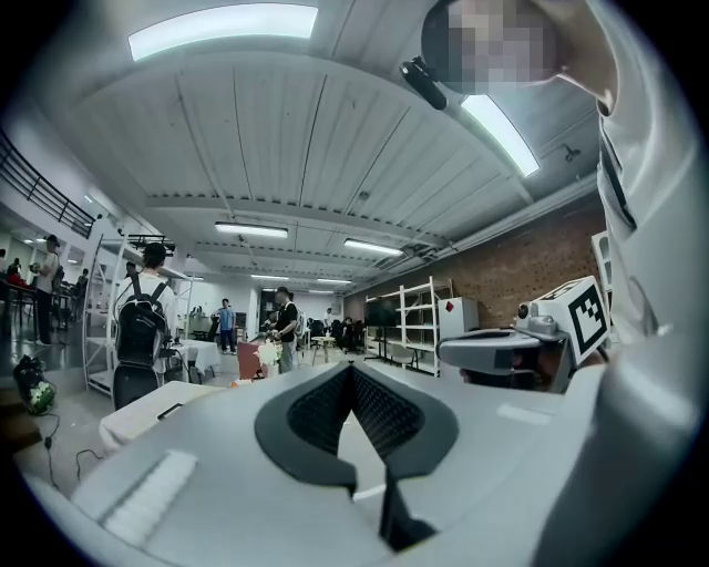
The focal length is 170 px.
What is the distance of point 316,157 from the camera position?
5.475 feet

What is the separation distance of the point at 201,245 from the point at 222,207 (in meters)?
2.422

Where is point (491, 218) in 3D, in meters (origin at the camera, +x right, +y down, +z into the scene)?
(2.708, -1.209, 2.568)

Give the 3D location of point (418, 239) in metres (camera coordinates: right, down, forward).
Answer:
(1.398, -0.865, 3.297)

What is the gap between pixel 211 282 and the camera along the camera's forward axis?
511.9cm

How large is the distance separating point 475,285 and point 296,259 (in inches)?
170.90

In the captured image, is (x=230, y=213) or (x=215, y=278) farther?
(x=215, y=278)

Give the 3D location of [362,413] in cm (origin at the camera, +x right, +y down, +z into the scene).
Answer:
(0.7, 8.0, 8.5)

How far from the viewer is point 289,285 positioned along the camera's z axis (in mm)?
5641

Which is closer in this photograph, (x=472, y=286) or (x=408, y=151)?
(x=408, y=151)

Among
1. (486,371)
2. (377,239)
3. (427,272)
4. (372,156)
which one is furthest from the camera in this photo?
(427,272)

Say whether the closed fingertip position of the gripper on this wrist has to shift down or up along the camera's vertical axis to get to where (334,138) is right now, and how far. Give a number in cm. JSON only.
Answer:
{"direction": "up", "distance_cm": 154.6}

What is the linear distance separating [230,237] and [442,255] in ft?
16.327

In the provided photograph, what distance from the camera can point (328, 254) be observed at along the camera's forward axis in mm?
4664

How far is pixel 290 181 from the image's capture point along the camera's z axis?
78.78 inches

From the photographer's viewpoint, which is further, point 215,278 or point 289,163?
point 215,278

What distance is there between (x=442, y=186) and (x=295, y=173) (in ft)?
6.636

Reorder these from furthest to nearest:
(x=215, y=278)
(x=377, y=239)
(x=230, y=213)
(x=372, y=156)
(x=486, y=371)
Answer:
(x=215, y=278) → (x=377, y=239) → (x=230, y=213) → (x=372, y=156) → (x=486, y=371)

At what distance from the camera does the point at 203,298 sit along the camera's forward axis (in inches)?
193.35

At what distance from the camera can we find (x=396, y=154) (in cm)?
160.7

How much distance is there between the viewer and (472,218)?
267.7 cm

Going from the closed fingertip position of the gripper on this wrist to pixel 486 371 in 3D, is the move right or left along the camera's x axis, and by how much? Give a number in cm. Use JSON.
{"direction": "right", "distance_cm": 12.1}

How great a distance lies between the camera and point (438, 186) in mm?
2031

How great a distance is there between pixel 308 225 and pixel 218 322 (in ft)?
10.912

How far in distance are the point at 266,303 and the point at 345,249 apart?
12.247 ft

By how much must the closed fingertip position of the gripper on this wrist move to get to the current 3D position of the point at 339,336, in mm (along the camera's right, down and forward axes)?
(-411, 1860, 5513)

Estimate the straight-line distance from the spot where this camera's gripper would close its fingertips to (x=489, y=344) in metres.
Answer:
0.125
